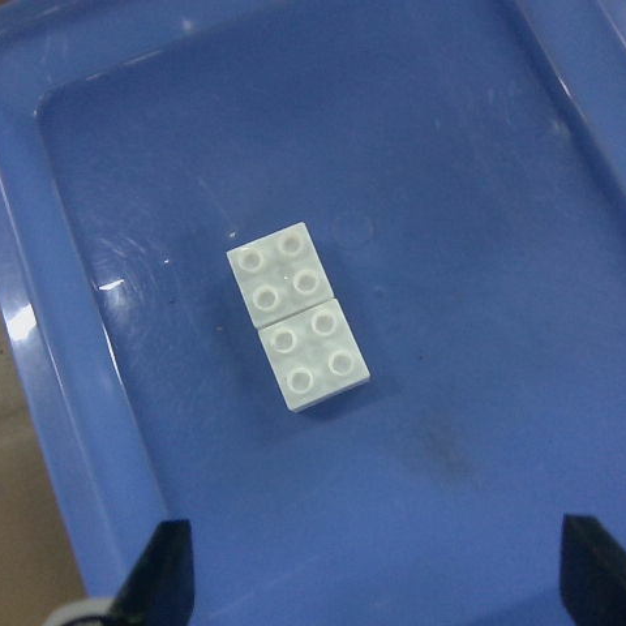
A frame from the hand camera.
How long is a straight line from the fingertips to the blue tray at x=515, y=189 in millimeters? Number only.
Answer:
157
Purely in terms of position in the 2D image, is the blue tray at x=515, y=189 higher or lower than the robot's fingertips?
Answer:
higher
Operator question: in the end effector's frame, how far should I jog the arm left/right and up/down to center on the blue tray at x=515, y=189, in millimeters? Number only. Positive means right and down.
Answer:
[65, -98]
